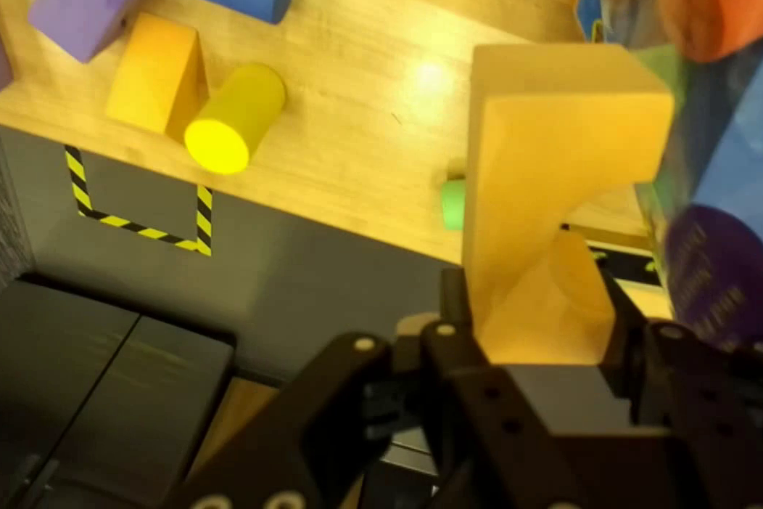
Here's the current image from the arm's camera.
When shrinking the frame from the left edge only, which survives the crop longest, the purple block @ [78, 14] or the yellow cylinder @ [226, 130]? The yellow cylinder.
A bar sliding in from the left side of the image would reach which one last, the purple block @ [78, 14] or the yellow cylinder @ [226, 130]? The yellow cylinder.
